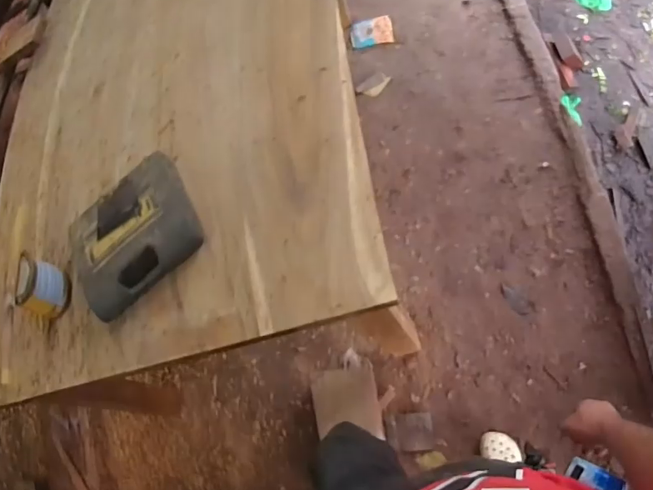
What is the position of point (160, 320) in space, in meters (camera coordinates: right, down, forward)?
(-0.311, 0.130, 0.901)

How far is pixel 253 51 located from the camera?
3.403 feet

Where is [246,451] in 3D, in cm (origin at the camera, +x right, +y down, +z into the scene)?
(-28.3, 63.1, 152.0)

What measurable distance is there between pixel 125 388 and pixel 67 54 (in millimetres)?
1055

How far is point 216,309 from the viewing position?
887 mm

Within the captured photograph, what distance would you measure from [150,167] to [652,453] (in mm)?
937

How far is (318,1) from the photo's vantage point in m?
1.044

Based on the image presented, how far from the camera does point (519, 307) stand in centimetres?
144.9

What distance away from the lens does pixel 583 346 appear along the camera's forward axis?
4.404ft

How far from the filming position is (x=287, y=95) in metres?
0.987

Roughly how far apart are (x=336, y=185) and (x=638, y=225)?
49.15 inches

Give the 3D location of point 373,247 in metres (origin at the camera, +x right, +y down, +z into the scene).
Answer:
(0.077, 0.005, 0.838)

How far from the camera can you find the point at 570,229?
1458 millimetres

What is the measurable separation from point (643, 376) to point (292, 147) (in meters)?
1.148

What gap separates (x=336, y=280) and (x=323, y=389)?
0.685 metres

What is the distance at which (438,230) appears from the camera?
62.24 inches

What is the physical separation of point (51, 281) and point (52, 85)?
60.7 centimetres

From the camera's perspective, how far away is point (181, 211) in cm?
87.0
